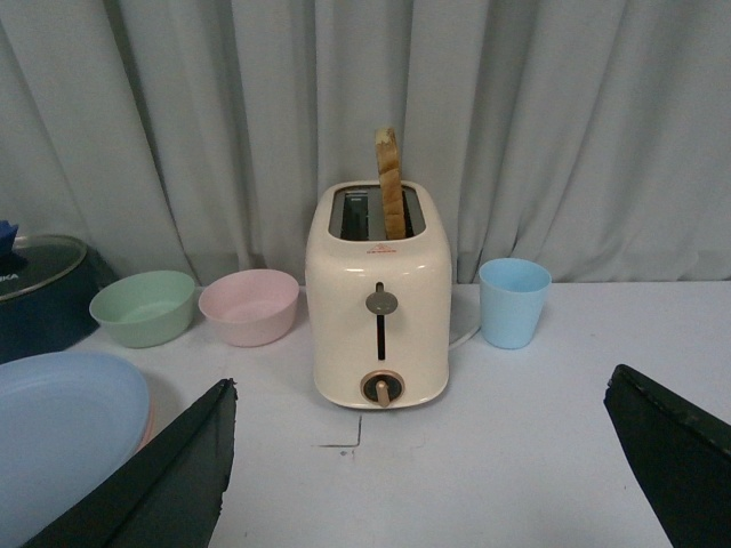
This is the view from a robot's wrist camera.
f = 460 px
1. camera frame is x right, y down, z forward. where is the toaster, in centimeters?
(1.1, 1.0, 35.9)
